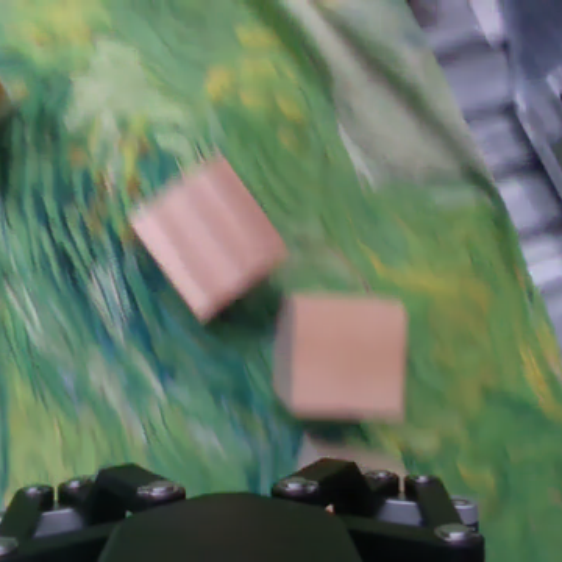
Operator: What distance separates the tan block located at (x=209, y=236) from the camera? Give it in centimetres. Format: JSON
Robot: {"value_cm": 34.8}
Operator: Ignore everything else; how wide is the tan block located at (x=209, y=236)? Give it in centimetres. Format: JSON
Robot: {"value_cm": 5.7}
